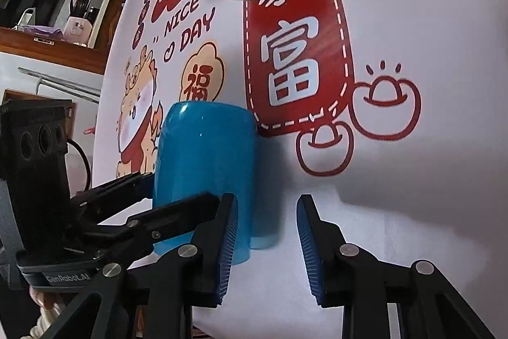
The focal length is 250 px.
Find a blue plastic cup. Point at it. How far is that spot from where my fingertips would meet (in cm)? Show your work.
Where the fingertips would meet: pixel (267, 211), depth ≈ 12.9 cm
Blue plastic cup: pixel (206, 139), depth ≈ 15.2 cm
Forward = object depth - fingertip depth = 15.2 - 12.9 = 2.3 cm
Right of the fingertips ≈ -3.7 cm
Down from the fingertips ≈ -3.7 cm
Straight-line distance = sqrt(forward^2 + right^2 + down^2) = sqrt(2.3^2 + (-3.7)^2 + (-3.7)^2) = 5.7 cm
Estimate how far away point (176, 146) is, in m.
0.154
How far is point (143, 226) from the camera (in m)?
0.117
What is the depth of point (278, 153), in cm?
17.6
